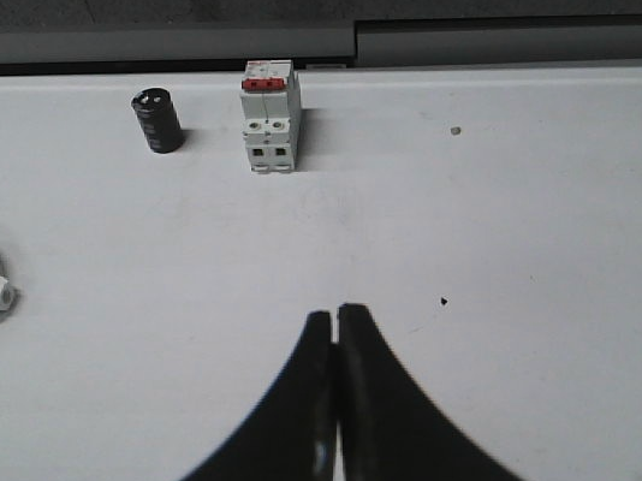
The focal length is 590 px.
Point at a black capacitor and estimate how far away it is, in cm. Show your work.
Location: (153, 107)
Edge pixels: (146, 90), (172, 150)
Size in pixels = sqrt((172 - 146)^2 + (150 - 90)^2) = 65 px
Physical size ≈ 5.1 cm
Depth = focal length * physical size / size in pixels = 590 * 5.1 / 65 = 46.3 cm
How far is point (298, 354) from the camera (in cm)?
9.3
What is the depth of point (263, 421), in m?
0.075
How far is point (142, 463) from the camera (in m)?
0.321
